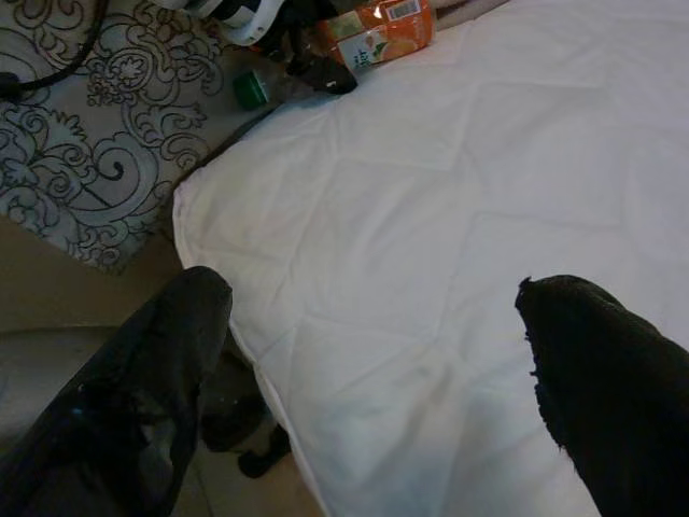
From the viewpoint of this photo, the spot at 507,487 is 0.205 m away.
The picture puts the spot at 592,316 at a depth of 0.077 m.
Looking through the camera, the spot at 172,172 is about 0.358 m away.
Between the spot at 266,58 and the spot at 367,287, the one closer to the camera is the spot at 367,287.
